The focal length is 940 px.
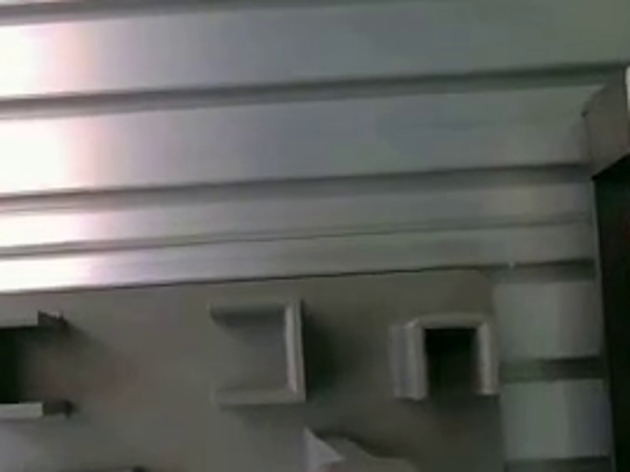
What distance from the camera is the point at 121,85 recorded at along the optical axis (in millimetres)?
386

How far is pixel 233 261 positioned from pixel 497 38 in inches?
5.56

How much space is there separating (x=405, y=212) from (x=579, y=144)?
0.249ft

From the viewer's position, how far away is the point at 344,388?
36.8cm

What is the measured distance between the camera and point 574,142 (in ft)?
1.290

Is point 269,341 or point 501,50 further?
point 501,50

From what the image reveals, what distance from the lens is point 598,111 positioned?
366 millimetres

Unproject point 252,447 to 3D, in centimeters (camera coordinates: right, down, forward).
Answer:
(-2.5, 8.3, 36.2)

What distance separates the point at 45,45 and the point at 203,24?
0.215 ft

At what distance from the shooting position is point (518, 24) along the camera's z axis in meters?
0.400

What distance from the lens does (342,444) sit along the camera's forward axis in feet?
1.066

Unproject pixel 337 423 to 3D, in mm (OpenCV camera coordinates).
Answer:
(9, 74, 365)

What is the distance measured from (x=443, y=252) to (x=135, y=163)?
0.130m

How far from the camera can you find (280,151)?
0.386m

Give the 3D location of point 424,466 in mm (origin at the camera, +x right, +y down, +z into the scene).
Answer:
(43, 91, 366)

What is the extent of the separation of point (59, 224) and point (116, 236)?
0.078ft

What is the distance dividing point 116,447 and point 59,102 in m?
0.143

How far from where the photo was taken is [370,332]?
0.372 meters

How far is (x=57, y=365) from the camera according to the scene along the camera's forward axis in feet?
1.187
